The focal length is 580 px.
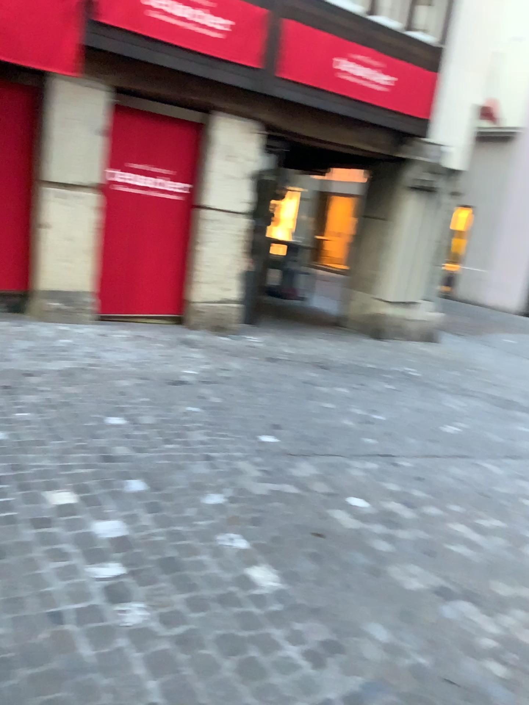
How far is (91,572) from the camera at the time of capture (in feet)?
6.74

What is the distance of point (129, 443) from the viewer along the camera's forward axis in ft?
10.6

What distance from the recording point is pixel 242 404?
4.34 metres

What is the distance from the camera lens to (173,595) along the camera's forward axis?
2027 mm

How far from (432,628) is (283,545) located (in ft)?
2.21

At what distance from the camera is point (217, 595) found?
2084 millimetres

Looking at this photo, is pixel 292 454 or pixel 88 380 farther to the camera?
pixel 88 380

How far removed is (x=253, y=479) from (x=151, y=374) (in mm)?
1704

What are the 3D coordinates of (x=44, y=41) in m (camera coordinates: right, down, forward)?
(-1.56, -2.16, 4.16)

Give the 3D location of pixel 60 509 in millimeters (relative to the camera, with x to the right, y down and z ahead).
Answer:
(-843, 685, 2430)

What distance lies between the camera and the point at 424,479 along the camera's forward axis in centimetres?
363

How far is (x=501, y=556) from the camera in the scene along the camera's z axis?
9.34 ft

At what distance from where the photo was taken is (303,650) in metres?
1.89

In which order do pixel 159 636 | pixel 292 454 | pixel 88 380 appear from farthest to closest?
pixel 88 380 → pixel 292 454 → pixel 159 636

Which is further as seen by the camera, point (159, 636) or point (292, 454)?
point (292, 454)

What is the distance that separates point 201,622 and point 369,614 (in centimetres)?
64

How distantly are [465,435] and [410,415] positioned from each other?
1.53 ft

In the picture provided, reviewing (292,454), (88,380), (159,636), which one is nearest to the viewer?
(159,636)

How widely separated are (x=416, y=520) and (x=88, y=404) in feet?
6.78

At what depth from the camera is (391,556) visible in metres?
2.60

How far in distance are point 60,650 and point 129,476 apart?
1.19m

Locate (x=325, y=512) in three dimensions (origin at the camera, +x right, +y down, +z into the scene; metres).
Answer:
(0.31, 0.83, 2.91)
